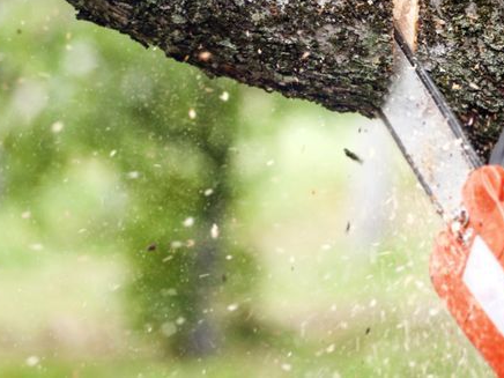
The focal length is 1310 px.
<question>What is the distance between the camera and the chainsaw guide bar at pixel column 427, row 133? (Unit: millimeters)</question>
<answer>Around 1236 millimeters.</answer>
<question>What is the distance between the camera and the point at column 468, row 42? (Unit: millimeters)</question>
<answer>Around 1233 millimeters.</answer>
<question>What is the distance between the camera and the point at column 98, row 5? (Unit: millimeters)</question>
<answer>Around 1191 millimeters.</answer>
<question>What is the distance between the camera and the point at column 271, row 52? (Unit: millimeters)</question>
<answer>Around 1219 millimeters.</answer>
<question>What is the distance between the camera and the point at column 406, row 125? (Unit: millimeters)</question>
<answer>Around 1257 millimeters.</answer>
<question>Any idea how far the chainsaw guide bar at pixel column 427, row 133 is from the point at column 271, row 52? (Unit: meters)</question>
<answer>About 0.165 meters, straight-line.</answer>
